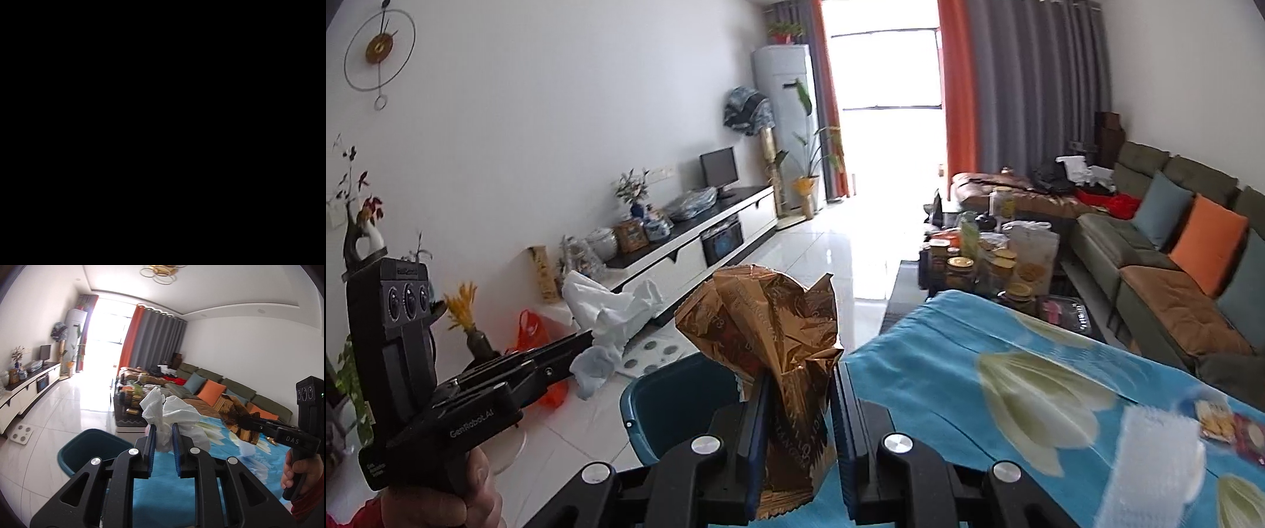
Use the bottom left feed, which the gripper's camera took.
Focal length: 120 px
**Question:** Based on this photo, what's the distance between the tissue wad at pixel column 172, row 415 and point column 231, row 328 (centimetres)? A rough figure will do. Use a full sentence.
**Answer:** In the real scene, the tissue wad at pixel column 172, row 415 and point column 231, row 328 are separated by 305 centimetres, point to point.

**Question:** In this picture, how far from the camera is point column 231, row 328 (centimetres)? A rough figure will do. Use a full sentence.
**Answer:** The estimated depth of point column 231, row 328 from the camera is 224 centimetres.

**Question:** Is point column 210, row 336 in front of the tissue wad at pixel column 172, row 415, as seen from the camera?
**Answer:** no

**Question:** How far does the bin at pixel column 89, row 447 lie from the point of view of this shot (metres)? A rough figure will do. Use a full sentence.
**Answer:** In this image, the depth of the bin at pixel column 89, row 447 is roughly 0.35 metres.

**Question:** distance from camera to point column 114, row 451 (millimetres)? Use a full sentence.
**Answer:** The estimated depth of point column 114, row 451 from the camera is 378 millimetres.

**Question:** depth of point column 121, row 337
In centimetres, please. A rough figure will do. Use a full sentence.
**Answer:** Point column 121, row 337 sits 344 centimetres from the camera.

